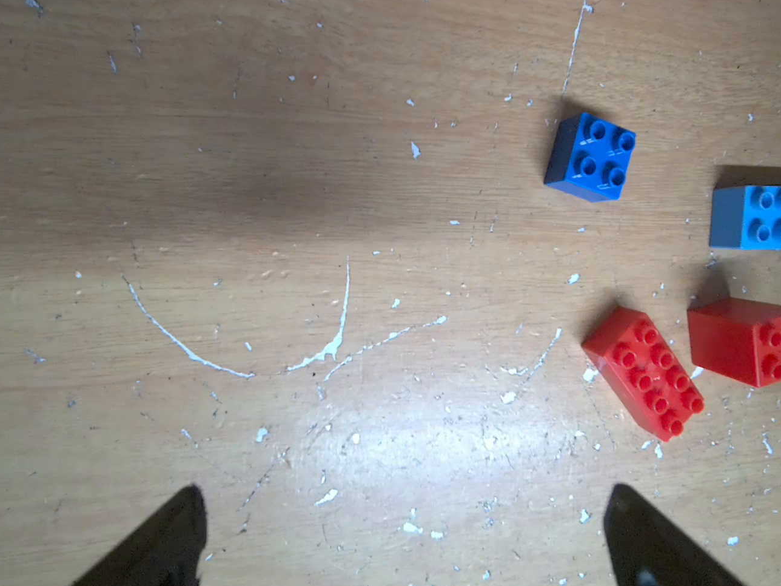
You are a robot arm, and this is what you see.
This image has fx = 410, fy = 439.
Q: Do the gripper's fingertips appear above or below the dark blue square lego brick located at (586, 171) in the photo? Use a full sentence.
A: In the photo, the gripper's fingertips are below the dark blue square lego brick located at (586, 171).
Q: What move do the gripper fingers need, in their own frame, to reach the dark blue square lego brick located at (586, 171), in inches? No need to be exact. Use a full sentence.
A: For the tool tip to get to the dark blue square lego brick located at (586, 171), move it 4 inches right, 1 inch up and 5 inches forward.
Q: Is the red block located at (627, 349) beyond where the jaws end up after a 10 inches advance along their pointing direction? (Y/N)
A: N.
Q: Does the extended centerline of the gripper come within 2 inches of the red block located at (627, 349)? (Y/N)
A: N.
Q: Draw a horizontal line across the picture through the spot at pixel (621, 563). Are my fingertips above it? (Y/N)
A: Y.
